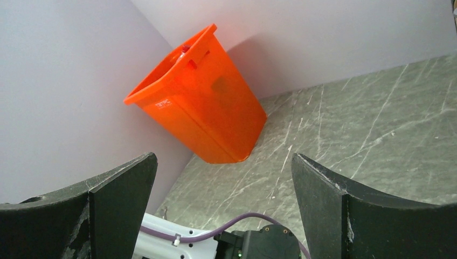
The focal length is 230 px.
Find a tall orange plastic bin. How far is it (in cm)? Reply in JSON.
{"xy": [194, 94], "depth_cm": 65.6}
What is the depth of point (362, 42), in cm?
66.1
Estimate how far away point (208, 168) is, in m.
0.896
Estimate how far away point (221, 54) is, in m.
0.740
